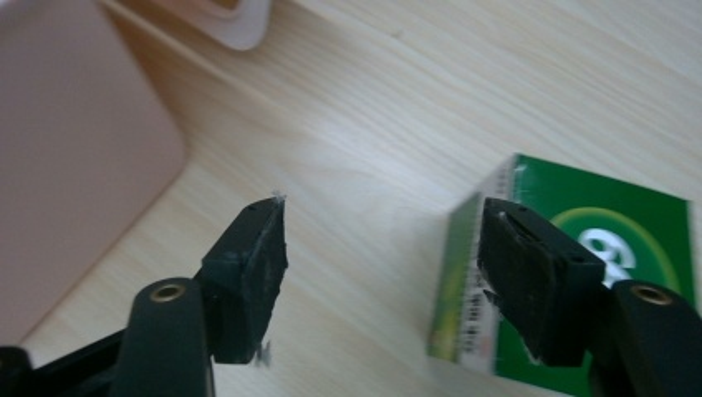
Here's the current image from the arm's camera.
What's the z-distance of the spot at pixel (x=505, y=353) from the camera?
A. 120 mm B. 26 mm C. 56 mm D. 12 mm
A. 120 mm
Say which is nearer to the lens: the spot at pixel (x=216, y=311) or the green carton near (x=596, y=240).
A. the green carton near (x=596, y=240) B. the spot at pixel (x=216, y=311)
B. the spot at pixel (x=216, y=311)
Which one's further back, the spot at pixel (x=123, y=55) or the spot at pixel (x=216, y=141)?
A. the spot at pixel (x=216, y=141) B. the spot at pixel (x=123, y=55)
A. the spot at pixel (x=216, y=141)
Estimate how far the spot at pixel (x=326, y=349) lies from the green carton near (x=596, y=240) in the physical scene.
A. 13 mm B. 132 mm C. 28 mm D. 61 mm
B. 132 mm
